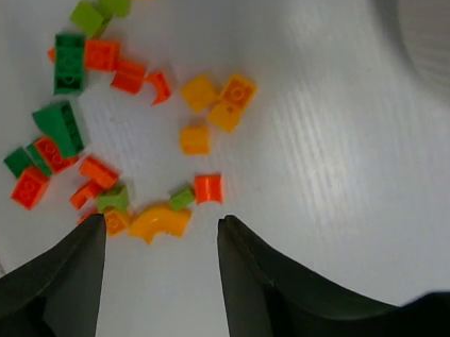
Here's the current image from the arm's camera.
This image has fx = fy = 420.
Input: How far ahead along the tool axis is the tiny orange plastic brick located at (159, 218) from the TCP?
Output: 6.6 cm
